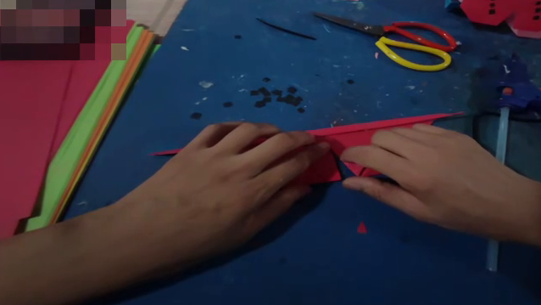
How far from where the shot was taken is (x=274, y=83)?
28.1 centimetres

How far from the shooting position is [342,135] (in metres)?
0.254

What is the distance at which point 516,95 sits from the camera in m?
0.221

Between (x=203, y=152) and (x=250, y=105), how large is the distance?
0.090m

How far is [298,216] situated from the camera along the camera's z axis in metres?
0.236

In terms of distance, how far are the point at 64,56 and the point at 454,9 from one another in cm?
53.8

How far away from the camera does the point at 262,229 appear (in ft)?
0.736

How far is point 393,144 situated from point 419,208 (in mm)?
61

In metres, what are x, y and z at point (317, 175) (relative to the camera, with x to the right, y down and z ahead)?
(0.039, 0.025, 0.234)

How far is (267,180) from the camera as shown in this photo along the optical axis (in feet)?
0.657

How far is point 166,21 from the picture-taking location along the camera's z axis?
1.103 ft

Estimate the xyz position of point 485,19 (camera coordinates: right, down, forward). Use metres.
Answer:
(0.276, -0.222, 0.248)

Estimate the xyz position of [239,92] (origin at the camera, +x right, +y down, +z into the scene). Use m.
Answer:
(-0.033, -0.080, 0.281)

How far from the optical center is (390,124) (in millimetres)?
247

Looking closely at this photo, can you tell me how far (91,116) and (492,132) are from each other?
38.1cm

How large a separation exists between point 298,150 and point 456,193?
0.384 ft

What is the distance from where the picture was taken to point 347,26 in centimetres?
29.2
